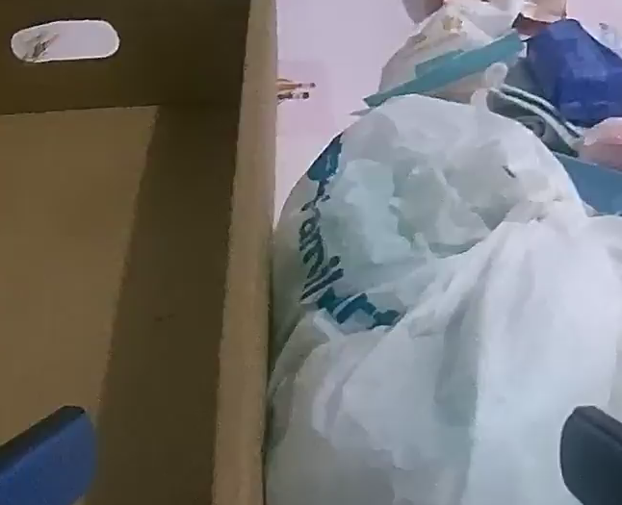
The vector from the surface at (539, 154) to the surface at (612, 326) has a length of 8.9 centimetres.
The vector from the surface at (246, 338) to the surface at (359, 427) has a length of 4.8 centimetres.
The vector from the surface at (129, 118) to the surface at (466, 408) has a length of 36.2 centimetres.
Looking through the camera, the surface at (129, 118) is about 49.5 centimetres away.
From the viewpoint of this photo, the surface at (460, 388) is 21.7 centimetres away.
